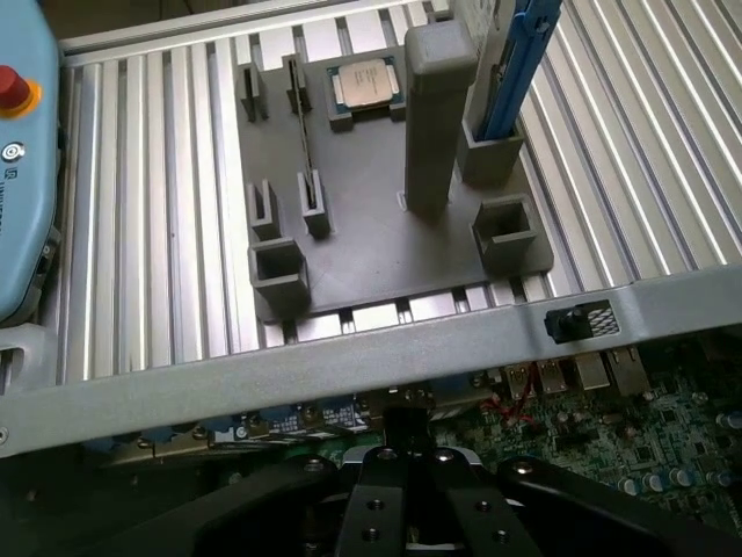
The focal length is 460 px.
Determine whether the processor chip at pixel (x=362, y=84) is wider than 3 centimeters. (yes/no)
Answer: Yes.
